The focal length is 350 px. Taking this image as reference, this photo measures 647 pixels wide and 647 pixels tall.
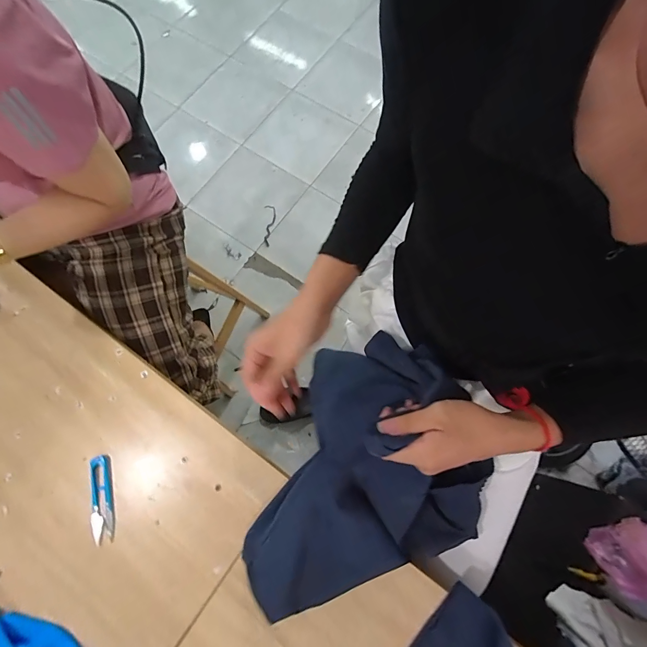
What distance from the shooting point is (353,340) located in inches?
23.86

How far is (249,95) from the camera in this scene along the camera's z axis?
1802mm

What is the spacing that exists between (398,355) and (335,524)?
24.5 cm

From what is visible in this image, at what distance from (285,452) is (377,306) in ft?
2.714

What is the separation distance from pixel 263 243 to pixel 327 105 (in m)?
0.847

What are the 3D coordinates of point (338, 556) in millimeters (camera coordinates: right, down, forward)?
(20, 307, 457)

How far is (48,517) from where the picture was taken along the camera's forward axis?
1.695 feet

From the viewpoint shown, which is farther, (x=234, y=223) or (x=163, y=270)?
(x=234, y=223)

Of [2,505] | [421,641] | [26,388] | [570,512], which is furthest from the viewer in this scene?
[570,512]

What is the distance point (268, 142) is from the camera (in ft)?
5.602

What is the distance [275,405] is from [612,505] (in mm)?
971

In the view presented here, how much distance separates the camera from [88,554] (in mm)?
501

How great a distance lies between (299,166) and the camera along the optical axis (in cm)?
167.5

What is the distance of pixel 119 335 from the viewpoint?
613 millimetres

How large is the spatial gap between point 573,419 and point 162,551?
0.568 m

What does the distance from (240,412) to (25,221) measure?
103.5cm

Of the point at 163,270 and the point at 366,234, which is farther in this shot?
the point at 163,270

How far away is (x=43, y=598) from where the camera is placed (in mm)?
486

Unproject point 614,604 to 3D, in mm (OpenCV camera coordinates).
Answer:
(640, 619, 766)

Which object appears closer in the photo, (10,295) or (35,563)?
(35,563)

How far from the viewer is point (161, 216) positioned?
636mm

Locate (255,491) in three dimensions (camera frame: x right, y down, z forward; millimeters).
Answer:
(-99, 247, 512)

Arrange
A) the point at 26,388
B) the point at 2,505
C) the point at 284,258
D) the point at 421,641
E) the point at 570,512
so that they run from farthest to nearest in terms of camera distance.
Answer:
1. the point at 284,258
2. the point at 570,512
3. the point at 26,388
4. the point at 2,505
5. the point at 421,641
